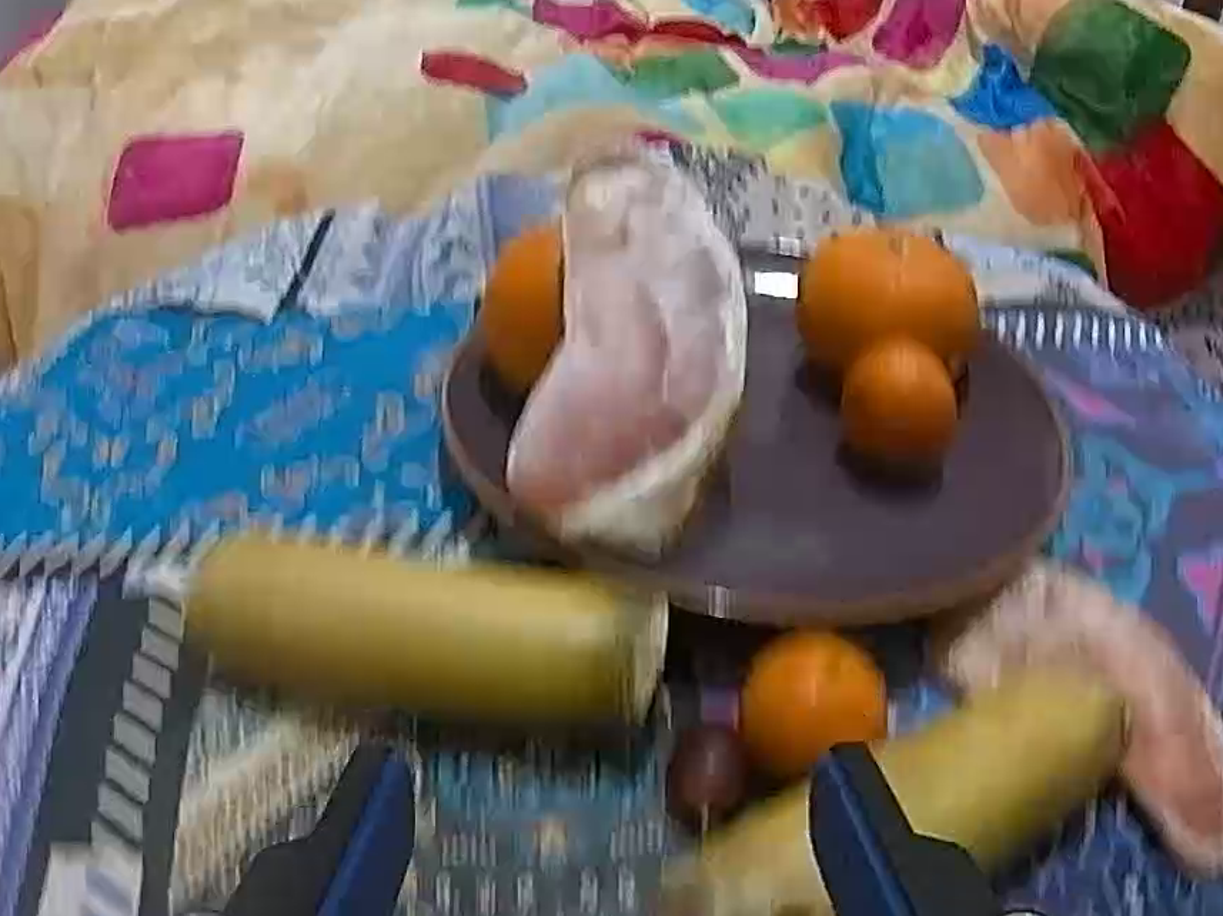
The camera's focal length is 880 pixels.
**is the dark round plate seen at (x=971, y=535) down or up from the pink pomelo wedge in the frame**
down

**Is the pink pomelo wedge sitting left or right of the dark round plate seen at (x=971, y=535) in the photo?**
left

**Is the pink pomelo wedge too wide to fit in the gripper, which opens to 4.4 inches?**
no

